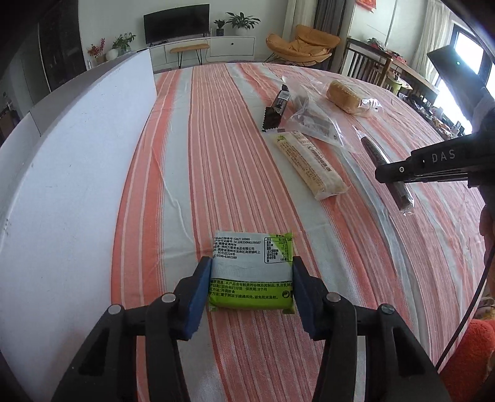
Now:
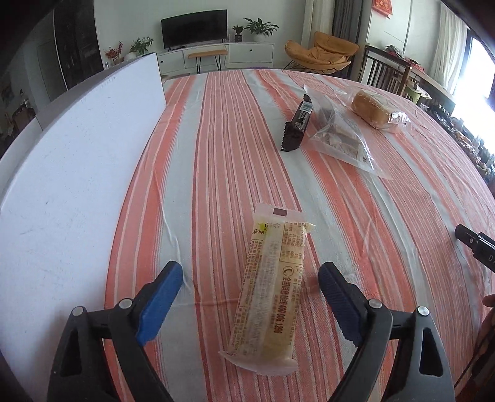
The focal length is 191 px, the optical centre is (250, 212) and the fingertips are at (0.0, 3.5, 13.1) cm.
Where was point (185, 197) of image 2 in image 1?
[182, 171]
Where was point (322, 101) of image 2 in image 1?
[298, 90]
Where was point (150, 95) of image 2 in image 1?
[146, 87]
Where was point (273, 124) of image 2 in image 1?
[255, 110]
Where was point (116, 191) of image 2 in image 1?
[121, 168]
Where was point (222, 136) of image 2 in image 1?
[211, 121]
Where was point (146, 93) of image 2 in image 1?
[143, 85]
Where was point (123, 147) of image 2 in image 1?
[126, 130]
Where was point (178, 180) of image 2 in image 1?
[175, 157]
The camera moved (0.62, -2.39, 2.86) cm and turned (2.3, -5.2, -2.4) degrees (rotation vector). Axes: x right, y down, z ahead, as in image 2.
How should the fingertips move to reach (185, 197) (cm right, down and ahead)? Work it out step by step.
In image 1: (182, 171)
Lens distortion: too large to triangulate
Depth ≈ 15.2 cm
Right of the camera ≈ -5.3 cm
Down from the camera ≈ -1.3 cm
From the fingertips = (right, down, depth) - fingertips = (-5.3, -1.3, 15.2) - (0.0, 3.5, 13.1) = (-5.3, -4.8, 2.1) cm
Between the fingers? no
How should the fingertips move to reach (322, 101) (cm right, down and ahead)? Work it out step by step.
In image 1: (298, 90)
Lens distortion: too large to triangulate
Depth ≈ 20.4 cm
Right of the camera ≈ 9.4 cm
Down from the camera ≈ -14.3 cm
From the fingertips = (right, down, depth) - fingertips = (9.4, -14.3, 20.4) - (0.0, 3.5, 13.1) = (9.4, -17.8, 7.3) cm
Between the fingers? no
